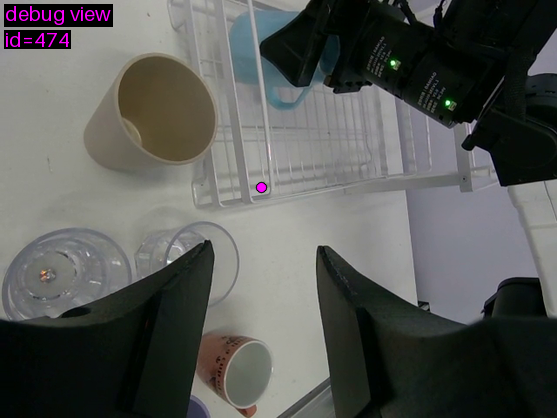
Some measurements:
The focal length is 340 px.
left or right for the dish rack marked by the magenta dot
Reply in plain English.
Looks like left.

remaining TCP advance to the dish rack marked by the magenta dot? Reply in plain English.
0.265m along the approach axis.

